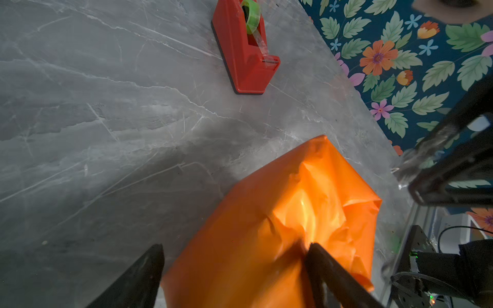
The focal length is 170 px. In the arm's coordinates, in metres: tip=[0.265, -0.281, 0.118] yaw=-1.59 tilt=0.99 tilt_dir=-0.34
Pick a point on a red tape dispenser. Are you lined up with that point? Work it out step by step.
Red tape dispenser: pixel (238, 27)
Where the gripper would land, going straight down: (238, 251)
Error right in the picture ≈ 0.019 m
Error up in the picture ≈ 0.261 m
Picture right, in the arm's axes = (cos(yaw), sin(yaw)) = (cos(-1.59), sin(-1.59)) = (-0.019, -1.000)
Picture up, in the arm's axes = (-sin(yaw), cos(yaw)) = (1.000, -0.019)
Move = error right × picture right + error up × picture up = 0.019 × (-0.019, -1.000) + 0.261 × (1.000, -0.019) = (0.261, -0.024) m
Target = tip + move = (0.265, -0.281) + (0.261, -0.024) = (0.526, -0.305) m
Distance to move = √(0.261² + (-0.024)²) = 0.262 m
Lined up (within 0.02 m)? 0.262 ≥ 0.02, so no
